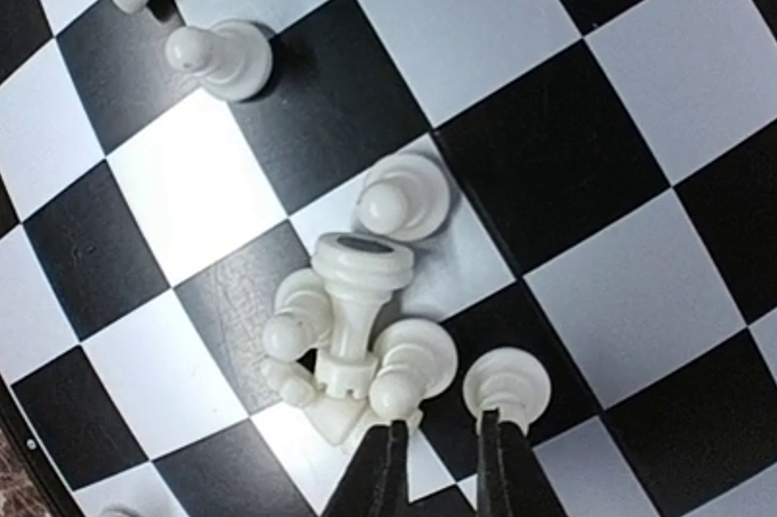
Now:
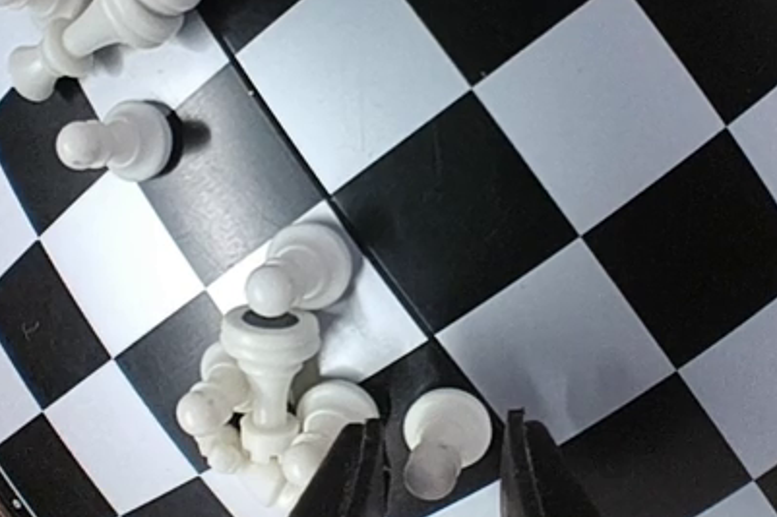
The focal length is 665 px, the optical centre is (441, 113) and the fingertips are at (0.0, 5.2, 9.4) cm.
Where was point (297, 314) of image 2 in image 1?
[391, 244]
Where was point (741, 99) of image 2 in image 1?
out of view
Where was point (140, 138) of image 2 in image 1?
[245, 55]
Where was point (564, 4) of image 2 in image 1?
out of view
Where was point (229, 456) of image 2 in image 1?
[302, 388]
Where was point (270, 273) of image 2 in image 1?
[387, 189]
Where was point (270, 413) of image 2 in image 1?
[351, 344]
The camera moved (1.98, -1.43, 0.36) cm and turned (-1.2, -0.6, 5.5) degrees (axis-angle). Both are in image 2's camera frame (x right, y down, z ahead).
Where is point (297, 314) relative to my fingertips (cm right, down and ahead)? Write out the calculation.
Match in image 1: (391, 244)
Lens distortion: small
Corrected for the turn = (391, 244) rotated by (1.2, 0.6, -5.5) degrees = (410, 233)
Parallax in x = 410 - 297 = 113 px
Pixels from centre = 410 - 441 = -31 px
Depth = (focal length * move right - pixels from centre * move ahead) / parallax = (665 * 1.98 - (-31) * 0.36) / 113 = (1316.7 - (-11.16)) / 113 = 1327.86 / 113 = 11.8 cm
Right of the camera ~ -2.7 cm
Down from the camera ~ 3.7 cm
Offset = (right, down, depth) - fingertips = (-2.7, 3.7, 11.8) - (0.0, 5.2, 9.4) = (-2.7, -1.5, 2.4) cm
Between the fingers? no
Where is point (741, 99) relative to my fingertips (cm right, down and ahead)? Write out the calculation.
Match in image 1: out of view, so can't triangulate
Depth ~ 10.6 cm
Right of the camera ~ 5.1 cm
Down from the camera ~ -0.2 cm
Offset = (right, down, depth) - fingertips = (5.1, -0.2, 10.6) - (0.0, 5.2, 9.4) = (5.1, -5.4, 1.2) cm
Between the fingers? no
